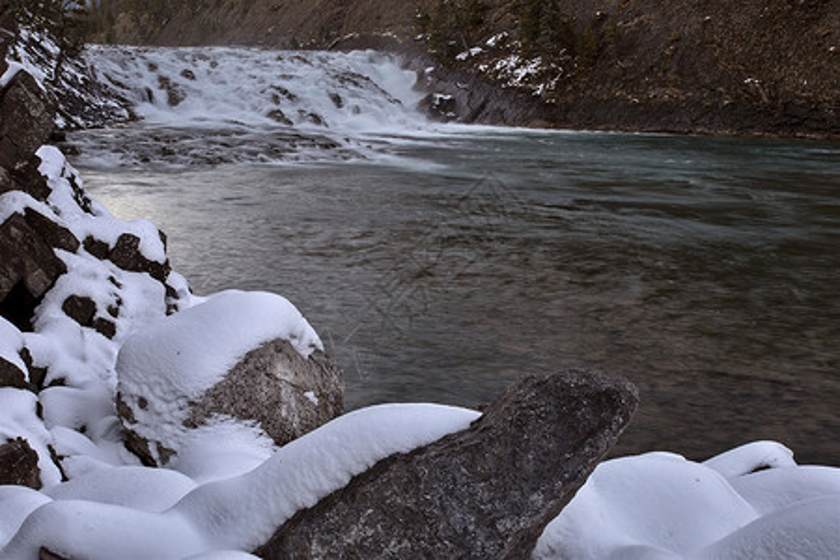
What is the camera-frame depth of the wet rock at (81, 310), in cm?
429.7
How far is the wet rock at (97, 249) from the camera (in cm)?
483.2
